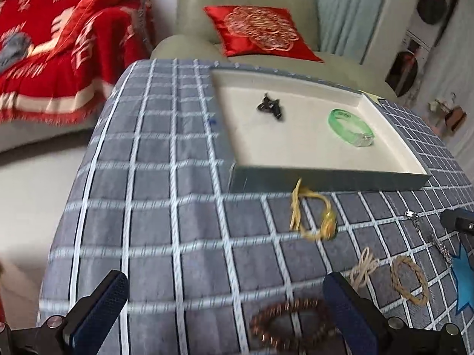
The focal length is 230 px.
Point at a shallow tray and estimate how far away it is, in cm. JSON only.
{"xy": [327, 176], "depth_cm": 19.3}
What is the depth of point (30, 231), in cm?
68.1
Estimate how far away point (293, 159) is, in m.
0.23
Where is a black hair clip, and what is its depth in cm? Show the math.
Position in the image: (271, 106)
Edge pixels: (261, 101), (282, 112)
Apparent span = √((282 - 261)² + (112 - 101)²) = 24 px
Physical span ≈ 2.9 cm
Distance from the camera = focal length · physical span / apparent span = 230 · 2.9 / 24 = 27.8 cm
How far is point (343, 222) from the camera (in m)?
0.20
